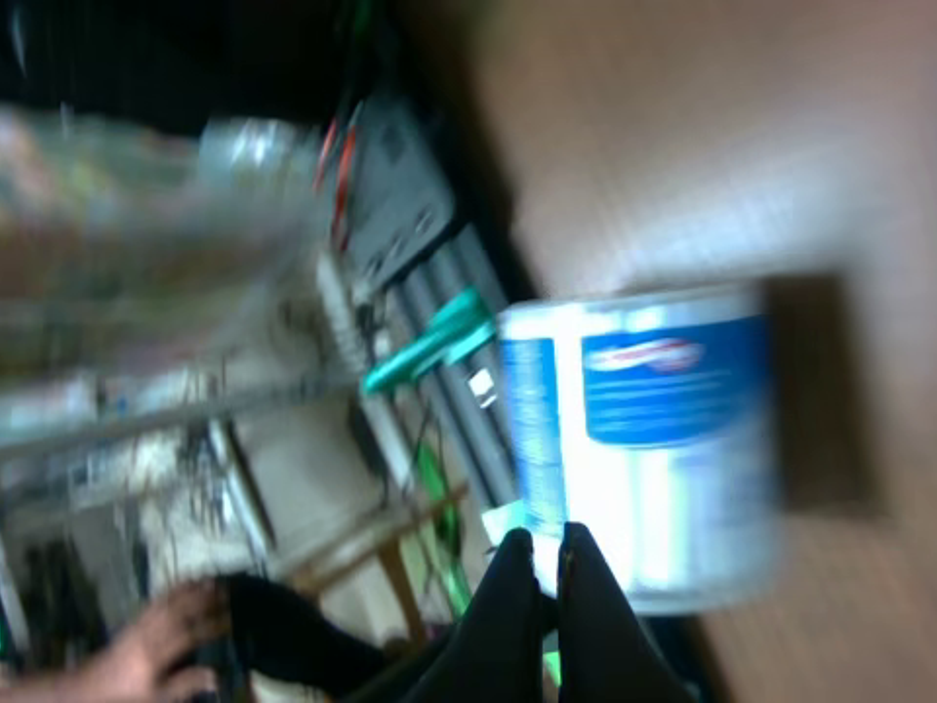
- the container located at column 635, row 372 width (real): 7.2 cm
